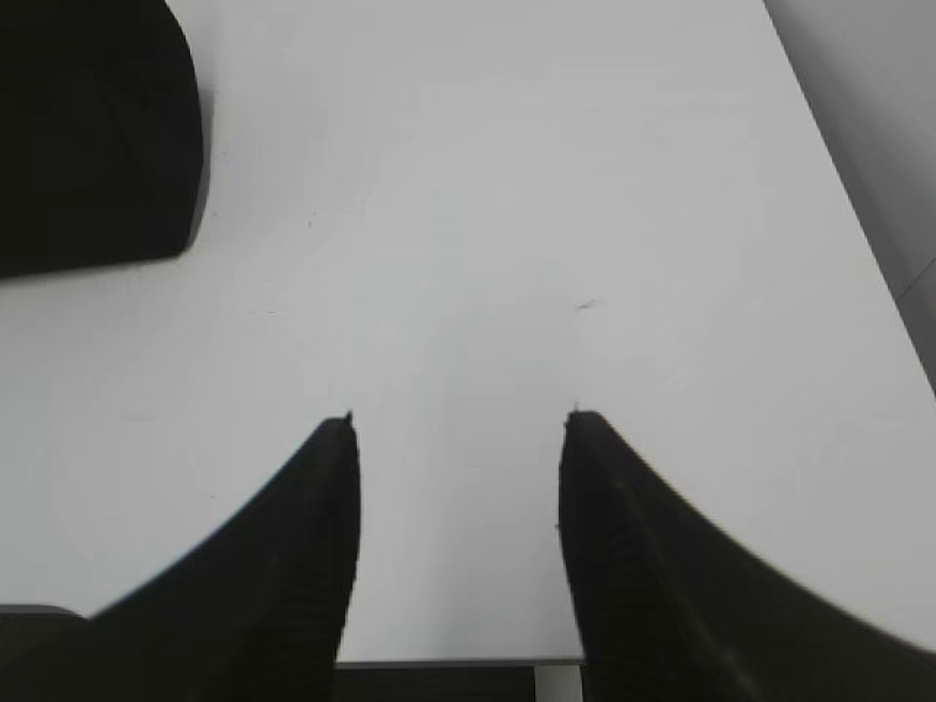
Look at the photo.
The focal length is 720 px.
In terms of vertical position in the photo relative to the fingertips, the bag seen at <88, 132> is further up.
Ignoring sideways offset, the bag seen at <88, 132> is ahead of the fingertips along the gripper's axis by 10.0in.
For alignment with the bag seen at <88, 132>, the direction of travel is left.
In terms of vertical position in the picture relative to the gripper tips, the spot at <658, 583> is further down.
